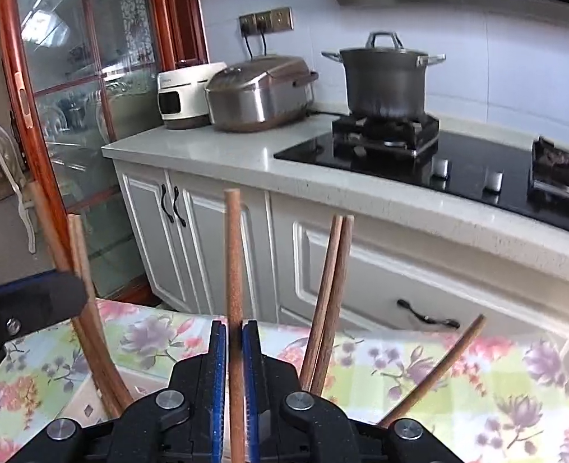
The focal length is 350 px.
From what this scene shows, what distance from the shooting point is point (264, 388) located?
0.08 m

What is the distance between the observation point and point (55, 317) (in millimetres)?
111

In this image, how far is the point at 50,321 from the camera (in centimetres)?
10.8

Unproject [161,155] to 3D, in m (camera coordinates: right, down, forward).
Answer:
(-0.331, -0.212, 0.893)

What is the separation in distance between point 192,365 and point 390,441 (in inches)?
2.32

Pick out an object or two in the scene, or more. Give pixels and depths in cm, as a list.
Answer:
- leaning chopsticks (322, 304): 15.7 cm

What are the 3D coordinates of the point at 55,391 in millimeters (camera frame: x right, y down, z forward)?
(-274, 196, 322)

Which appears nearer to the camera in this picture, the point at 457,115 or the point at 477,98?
the point at 477,98

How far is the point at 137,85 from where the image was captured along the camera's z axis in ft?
4.41

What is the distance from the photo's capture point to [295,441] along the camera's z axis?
0.07 metres

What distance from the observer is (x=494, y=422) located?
0.27 meters

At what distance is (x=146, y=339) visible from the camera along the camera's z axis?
0.41 m

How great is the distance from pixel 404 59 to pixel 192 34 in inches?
42.78

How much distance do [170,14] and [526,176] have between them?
1.49m

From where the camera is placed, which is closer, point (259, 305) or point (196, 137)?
point (259, 305)

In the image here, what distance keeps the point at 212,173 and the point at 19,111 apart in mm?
837

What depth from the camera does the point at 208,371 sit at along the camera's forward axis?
0.287ft

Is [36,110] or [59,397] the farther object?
[36,110]
